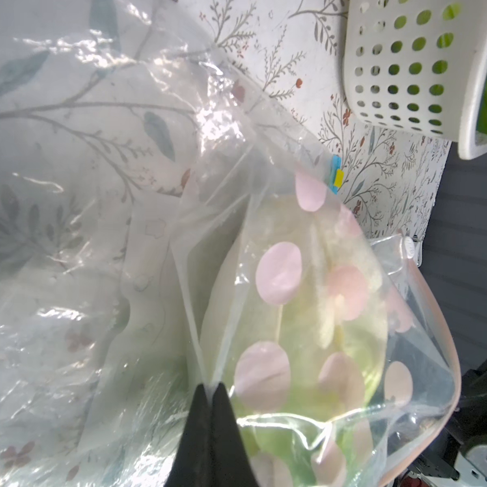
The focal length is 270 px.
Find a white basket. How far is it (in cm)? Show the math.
Location: (405, 36)
Edge pixels: (343, 79), (485, 79)
Span in pixels = 485 − 343 = 142 px
Actual span ≈ 8.4 cm
Distance from the camera = focal length × actual span ÷ span in pixels = 270 × 8.4 ÷ 142 = 16.0 cm
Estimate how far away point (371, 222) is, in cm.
35.0
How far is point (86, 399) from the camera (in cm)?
13.6
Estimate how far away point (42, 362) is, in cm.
11.7
